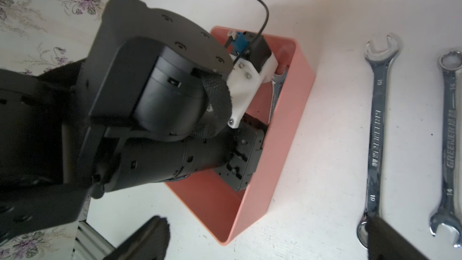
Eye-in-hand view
(1) Forward gap along the gripper's axis between gripper tips and the open-ended spanner at <453, 60>? Answer in mm. Leave out the unit.
Solution: 157
(2) With respect to the gripper, is the open-ended spanner at <453, 60> located on the left or on the right?
Solution: right
(3) Measure how far the open-ended spanner at <453, 60> sits above or below the gripper's centerline in the wrist view. Answer in mm. Leave out the unit. Positive means down.
Solution: -34
